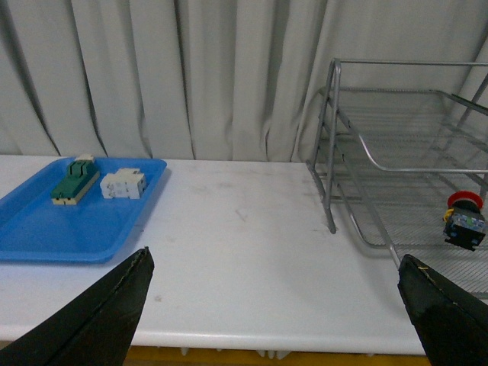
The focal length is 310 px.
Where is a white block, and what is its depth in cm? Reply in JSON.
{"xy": [123, 184], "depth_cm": 59.3}
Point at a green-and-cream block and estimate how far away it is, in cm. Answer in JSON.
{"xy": [75, 181], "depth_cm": 60.5}
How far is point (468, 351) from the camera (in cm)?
7.2
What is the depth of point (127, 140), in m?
0.734
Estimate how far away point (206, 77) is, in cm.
63.8
